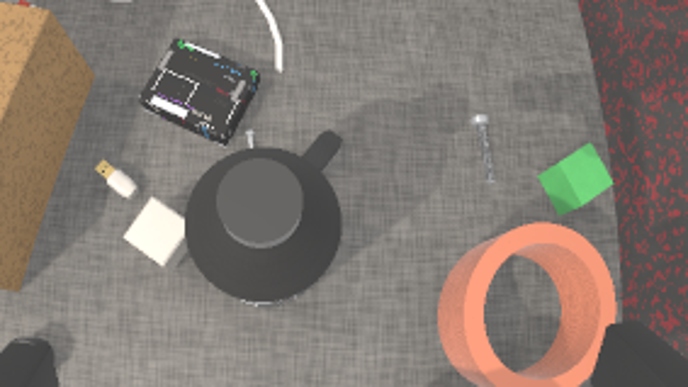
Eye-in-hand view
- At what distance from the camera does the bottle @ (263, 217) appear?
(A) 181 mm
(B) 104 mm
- A
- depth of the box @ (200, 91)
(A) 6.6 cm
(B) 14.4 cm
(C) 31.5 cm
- C
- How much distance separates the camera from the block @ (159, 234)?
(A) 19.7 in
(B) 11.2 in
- B
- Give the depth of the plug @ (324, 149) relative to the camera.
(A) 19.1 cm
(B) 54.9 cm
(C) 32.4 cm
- C
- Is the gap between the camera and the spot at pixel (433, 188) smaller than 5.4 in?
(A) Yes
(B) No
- B
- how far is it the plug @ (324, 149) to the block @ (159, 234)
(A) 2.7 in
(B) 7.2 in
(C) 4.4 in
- C
